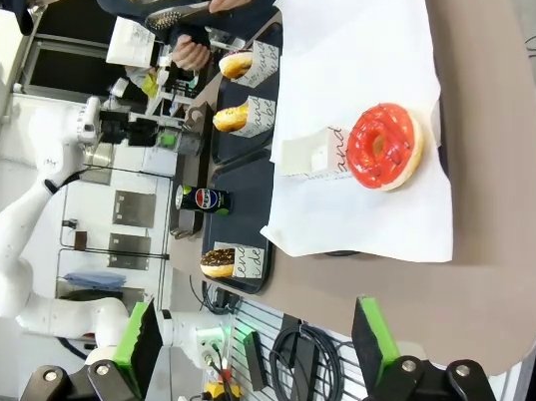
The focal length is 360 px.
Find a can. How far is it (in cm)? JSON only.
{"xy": [215, 200], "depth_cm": 77.0}
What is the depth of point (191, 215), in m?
1.039
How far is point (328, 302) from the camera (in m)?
0.447
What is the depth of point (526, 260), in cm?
22.4
